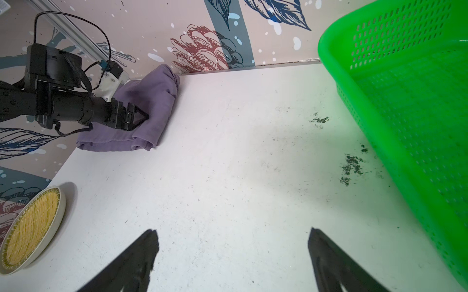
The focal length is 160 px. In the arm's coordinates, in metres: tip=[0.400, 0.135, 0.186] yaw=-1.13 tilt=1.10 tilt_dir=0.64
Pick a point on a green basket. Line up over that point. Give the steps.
Green basket: pixel (405, 30)
Going straight down, the gripper lands at: (278, 253)
Error right in the picture ~ 0.246 m
Error up in the picture ~ 0.272 m
Picture right, in the arm's axes = (cos(yaw), sin(yaw)) = (cos(-1.13), sin(-1.13)) = (0.427, -0.904)
Picture up, in the arm's axes = (-sin(yaw), cos(yaw)) = (0.904, 0.427)
Move = error right * picture right + error up * picture up = 0.246 * (0.427, -0.904) + 0.272 * (0.904, 0.427) = (0.351, -0.106) m
New position = tip + move = (0.400, 0.135) + (0.351, -0.106) = (0.751, 0.029) m
Distance to move = sqrt(0.351**2 + (-0.106)**2) = 0.367 m
Lined up to begin with (within 0.02 m)? 0.367 >= 0.02, so no
